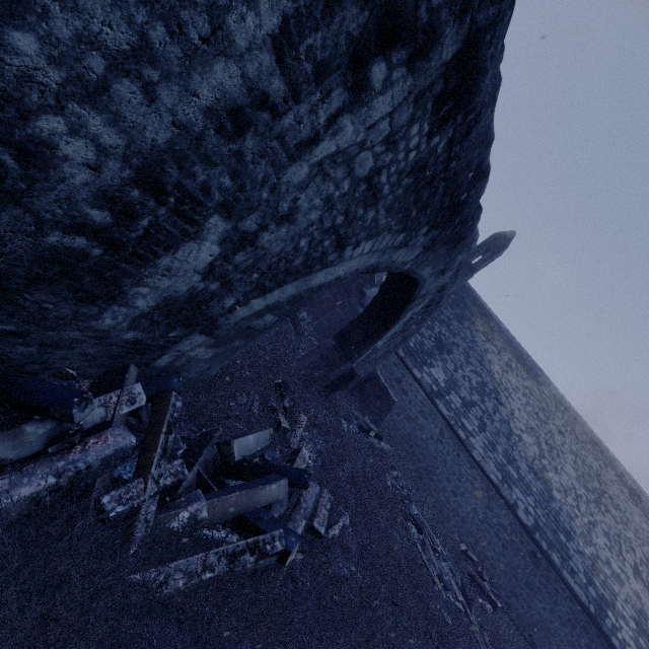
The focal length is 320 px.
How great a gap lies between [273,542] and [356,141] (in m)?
3.35

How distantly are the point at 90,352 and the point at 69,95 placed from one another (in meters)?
1.78

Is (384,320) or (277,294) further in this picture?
(384,320)

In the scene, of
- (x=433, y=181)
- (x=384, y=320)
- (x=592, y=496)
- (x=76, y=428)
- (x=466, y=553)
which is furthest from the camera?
(x=592, y=496)

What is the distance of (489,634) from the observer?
28.4 feet

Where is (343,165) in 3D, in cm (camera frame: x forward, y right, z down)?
(236, 14, -115)

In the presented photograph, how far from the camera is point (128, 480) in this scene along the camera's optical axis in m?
2.67

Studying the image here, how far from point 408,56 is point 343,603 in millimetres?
5214

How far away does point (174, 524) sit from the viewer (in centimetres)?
258

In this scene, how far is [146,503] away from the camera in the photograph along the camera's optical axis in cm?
241

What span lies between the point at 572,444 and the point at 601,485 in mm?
2131

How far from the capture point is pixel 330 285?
383 centimetres

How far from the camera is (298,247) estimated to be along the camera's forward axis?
9.22ft

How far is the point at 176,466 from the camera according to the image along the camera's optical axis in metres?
2.85

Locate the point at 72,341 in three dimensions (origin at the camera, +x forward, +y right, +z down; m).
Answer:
(2.15, -1.67, 0.11)

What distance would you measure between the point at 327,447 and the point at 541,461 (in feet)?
43.8

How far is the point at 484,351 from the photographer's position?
1748cm

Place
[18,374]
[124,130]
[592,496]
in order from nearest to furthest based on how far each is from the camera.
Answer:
1. [124,130]
2. [18,374]
3. [592,496]

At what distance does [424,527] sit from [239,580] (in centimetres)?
916

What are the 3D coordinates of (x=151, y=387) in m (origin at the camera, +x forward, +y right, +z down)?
(3.09, -1.64, 0.60)

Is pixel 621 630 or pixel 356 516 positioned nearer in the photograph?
pixel 356 516

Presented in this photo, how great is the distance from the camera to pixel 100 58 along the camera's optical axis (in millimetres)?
1115

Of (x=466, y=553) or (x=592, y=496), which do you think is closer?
(x=466, y=553)
